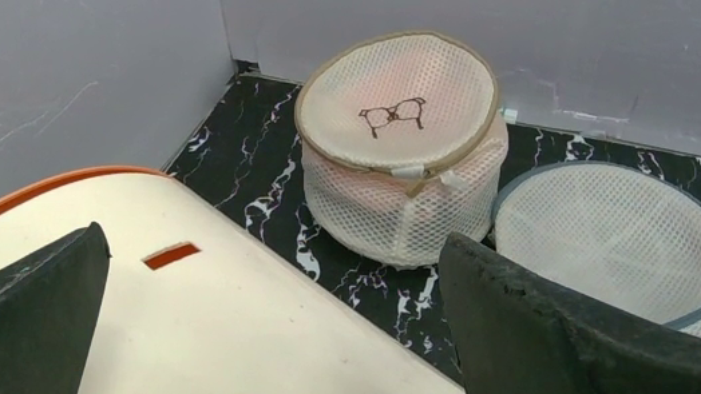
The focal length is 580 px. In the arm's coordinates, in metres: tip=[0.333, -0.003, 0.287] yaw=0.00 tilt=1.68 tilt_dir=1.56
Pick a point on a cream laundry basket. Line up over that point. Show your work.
Cream laundry basket: pixel (403, 131)
Spot straight below the gripper: (284, 335)
Offset right in the picture: about 0.084 m
Offset up in the picture: about 0.266 m
Picture right, in the arm's axes = (cos(yaw), sin(yaw)) = (cos(0.00), sin(0.00)) = (1.000, 0.000)
Picture up, in the arm's axes = (-sin(yaw), cos(yaw)) = (0.000, 1.000)
Move = offset right * picture right + offset up * picture up = 0.084 * (1.000, 0.000) + 0.266 * (0.000, 1.000) = (0.084, 0.266) m
Target = tip + move = (0.333, -0.003) + (0.084, 0.266) = (0.417, 0.263) m
Distance to move = sqrt(0.084^2 + 0.266^2) = 0.279 m
Already lined up (within 0.02 m)? 0.279 >= 0.02, so no
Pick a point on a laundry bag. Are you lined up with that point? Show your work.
Laundry bag: pixel (612, 234)
Spot straight below the gripper: (284, 335)
Offset right in the picture: about 0.237 m
Offset up in the picture: about 0.197 m
Picture right, in the arm's axes = (cos(yaw), sin(yaw)) = (cos(0.00), sin(0.00)) = (1.000, 0.000)
Picture up, in the arm's axes = (-sin(yaw), cos(yaw)) = (0.000, 1.000)
Move = offset right * picture right + offset up * picture up = 0.237 * (1.000, 0.000) + 0.197 * (0.000, 1.000) = (0.237, 0.197) m
Target = tip + move = (0.333, -0.003) + (0.237, 0.197) = (0.570, 0.194) m
Distance to move = sqrt(0.237^2 + 0.197^2) = 0.308 m
Lined up (within 0.02 m)? 0.308 >= 0.02, so no
